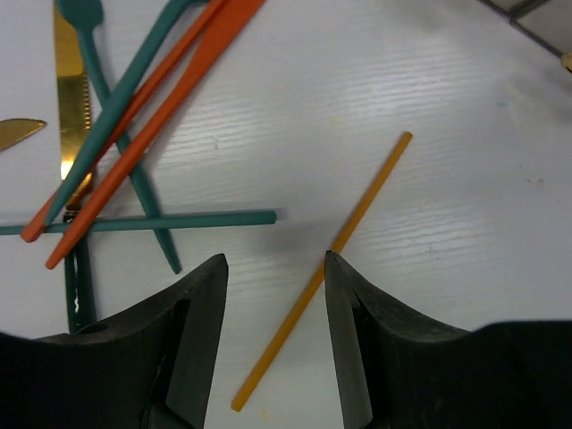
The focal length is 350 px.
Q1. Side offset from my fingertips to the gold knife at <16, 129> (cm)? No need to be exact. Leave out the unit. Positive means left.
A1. +14

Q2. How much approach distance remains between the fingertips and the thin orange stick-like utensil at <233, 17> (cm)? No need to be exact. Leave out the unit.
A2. 10

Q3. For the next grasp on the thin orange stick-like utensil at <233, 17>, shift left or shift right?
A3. left

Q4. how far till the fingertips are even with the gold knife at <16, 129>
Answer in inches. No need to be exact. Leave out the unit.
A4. 3

